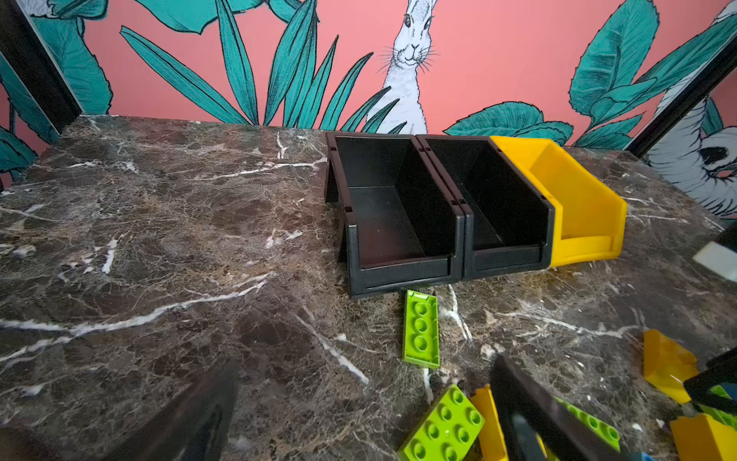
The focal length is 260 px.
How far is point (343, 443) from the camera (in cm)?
19.3
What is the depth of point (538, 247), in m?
0.297
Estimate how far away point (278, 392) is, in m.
0.206
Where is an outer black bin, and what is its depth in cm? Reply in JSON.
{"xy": [403, 219], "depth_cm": 35.0}
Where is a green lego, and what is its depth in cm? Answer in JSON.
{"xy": [420, 351], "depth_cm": 23.3}
